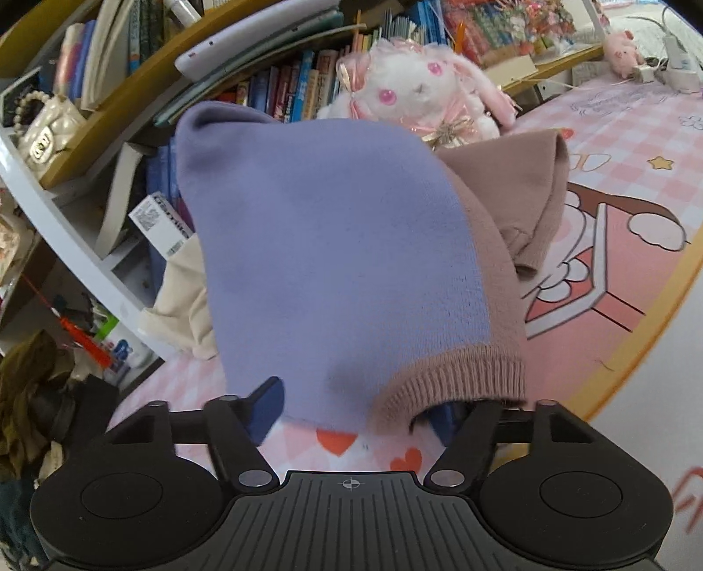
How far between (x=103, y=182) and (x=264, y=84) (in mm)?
331

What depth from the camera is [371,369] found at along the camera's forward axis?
157 mm

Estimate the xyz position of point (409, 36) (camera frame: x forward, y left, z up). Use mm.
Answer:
(364, -84, 396)

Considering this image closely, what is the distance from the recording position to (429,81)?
0.271 m

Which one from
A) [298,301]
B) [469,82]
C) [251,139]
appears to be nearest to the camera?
[298,301]

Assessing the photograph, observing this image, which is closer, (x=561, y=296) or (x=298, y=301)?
(x=561, y=296)

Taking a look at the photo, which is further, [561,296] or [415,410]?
[561,296]

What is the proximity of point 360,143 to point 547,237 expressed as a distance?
0.449 feet

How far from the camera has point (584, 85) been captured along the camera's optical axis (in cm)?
34.0

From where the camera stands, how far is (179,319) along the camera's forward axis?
1.183 ft

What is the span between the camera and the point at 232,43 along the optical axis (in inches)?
10.40

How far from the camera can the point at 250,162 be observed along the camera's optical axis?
9.12 inches

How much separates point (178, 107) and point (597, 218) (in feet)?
1.519

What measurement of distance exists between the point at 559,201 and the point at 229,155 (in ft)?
0.835

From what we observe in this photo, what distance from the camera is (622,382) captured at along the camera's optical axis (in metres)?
0.104

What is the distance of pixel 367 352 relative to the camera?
0.530ft

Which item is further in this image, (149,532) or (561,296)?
(561,296)

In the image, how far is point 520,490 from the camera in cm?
5.1

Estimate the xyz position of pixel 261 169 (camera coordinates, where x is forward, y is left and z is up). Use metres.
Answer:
(0.228, 0.069, 0.101)

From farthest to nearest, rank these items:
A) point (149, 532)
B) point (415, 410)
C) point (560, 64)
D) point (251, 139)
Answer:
point (560, 64) > point (251, 139) > point (415, 410) > point (149, 532)

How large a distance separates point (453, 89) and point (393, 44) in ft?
0.269

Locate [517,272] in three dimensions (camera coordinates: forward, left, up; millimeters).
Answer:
(183, -101, 19)

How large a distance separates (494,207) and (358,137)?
4.49 inches
